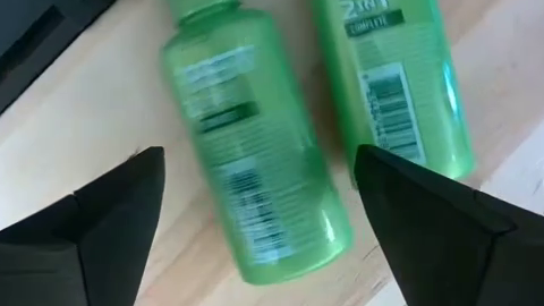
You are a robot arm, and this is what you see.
### Horizontal and vertical move so the jaws point at the green bottle @ 285,219? Tell me briefly.
Adjust 0 centimeters right and 1 centimeter down.

